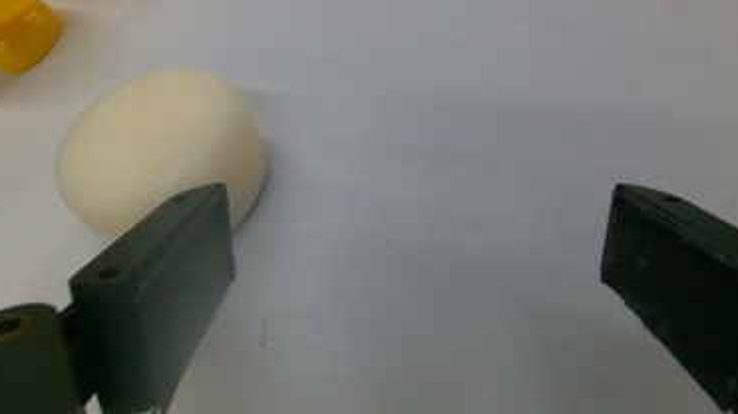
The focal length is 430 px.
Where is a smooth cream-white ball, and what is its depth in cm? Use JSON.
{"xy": [166, 140], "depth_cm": 13.9}
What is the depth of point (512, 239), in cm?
14.3
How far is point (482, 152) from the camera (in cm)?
16.3
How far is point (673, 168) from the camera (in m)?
0.149
